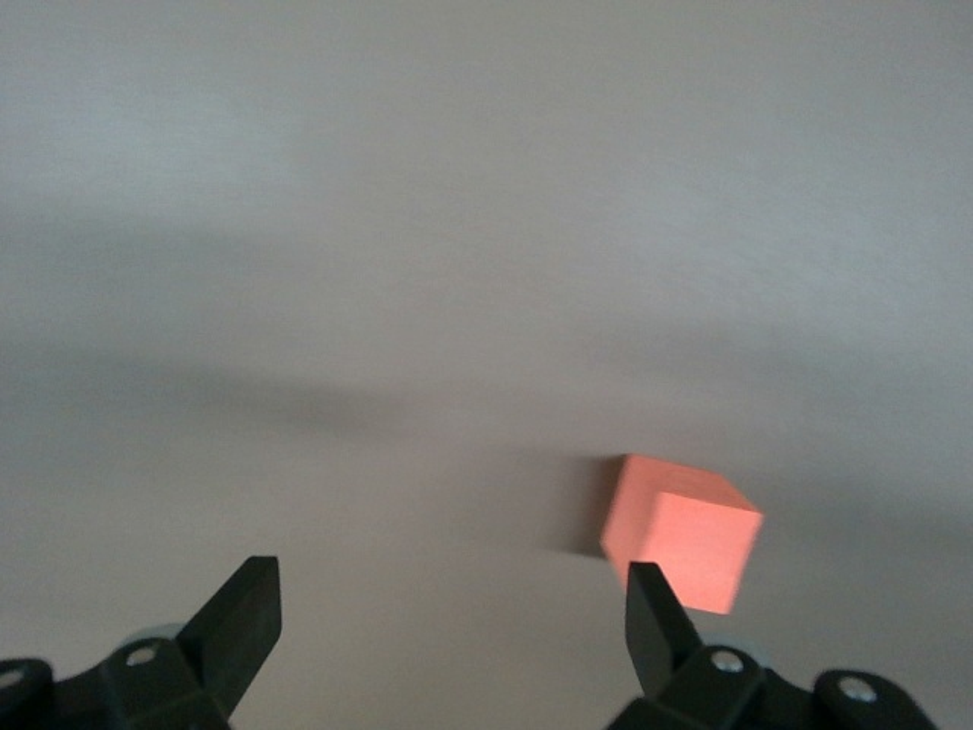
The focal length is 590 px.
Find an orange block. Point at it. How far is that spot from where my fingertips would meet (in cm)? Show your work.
Where the fingertips would meet: pixel (454, 594), depth ≈ 16.4 cm
Orange block: pixel (680, 517), depth ≈ 30.7 cm
Forward = object depth - fingertip depth = 30.7 - 16.4 = 14.3 cm
Right of the fingertips ≈ 10.9 cm
Down from the fingertips ≈ 1.4 cm
Total distance = sqrt(forward^2 + right^2 + down^2) = sqrt(14.3^2 + 10.9^2 + 1.4^2) = 18.0 cm
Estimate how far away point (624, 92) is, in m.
0.321
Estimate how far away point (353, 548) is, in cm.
36.9
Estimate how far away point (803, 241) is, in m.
0.340
